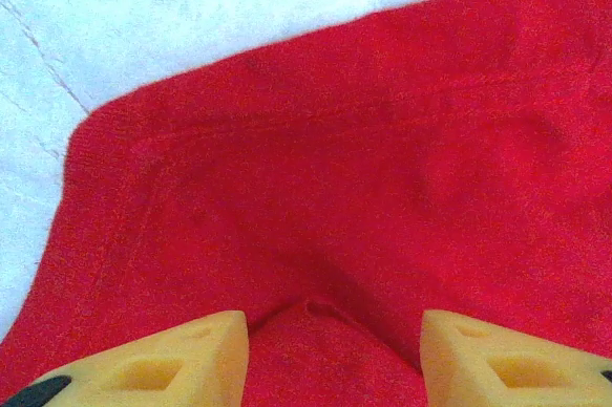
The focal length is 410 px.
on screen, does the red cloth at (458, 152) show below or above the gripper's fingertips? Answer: above
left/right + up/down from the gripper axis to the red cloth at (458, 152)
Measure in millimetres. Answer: right: 35 mm, then up: 28 mm
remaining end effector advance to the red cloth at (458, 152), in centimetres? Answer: 3.9 cm
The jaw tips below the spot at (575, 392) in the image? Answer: no
